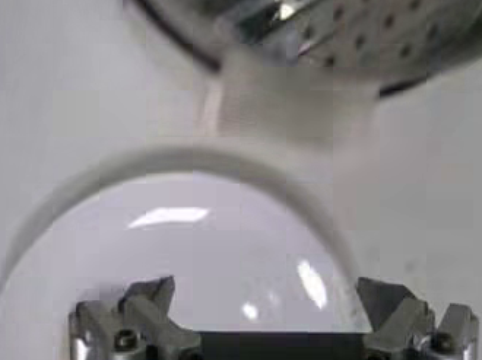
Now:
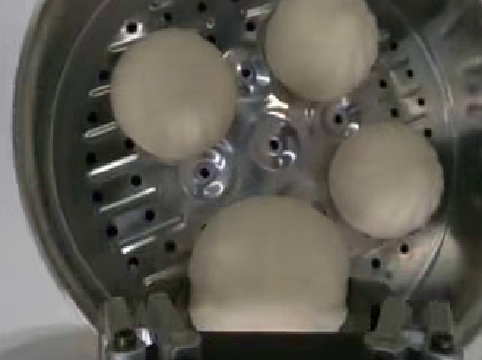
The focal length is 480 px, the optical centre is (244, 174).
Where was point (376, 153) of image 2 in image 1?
out of view
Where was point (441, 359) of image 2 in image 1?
on the gripper
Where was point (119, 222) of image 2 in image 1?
out of view
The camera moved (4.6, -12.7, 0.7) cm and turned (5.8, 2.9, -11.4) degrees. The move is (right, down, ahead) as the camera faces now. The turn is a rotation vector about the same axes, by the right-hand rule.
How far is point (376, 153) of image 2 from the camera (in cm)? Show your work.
Match in image 1: out of view, so can't triangulate
Estimated depth ≈ 29.1 cm
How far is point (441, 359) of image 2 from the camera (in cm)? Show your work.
Match in image 1: it moves with the camera, so can't triangulate
Estimated depth ≈ 14.4 cm
